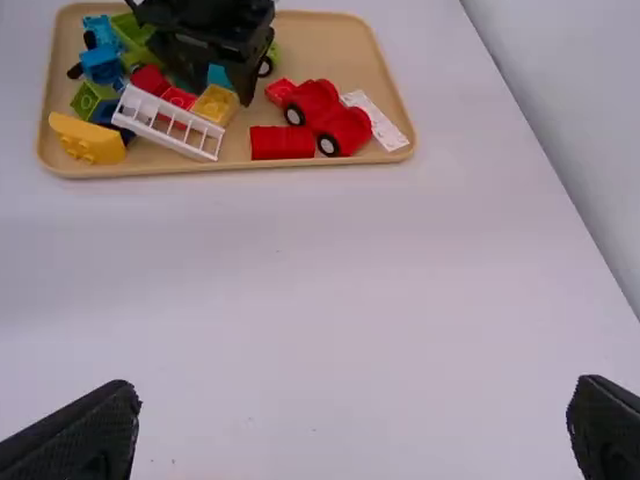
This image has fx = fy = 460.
How far is it, along the gripper's heading, from the fingertips to the tan tray @ 244,165?
Answer: Approx. 14 inches.
Within 2 inches, is the end effector aimed at the tan tray @ 244,165? Yes or no?
Answer: No.
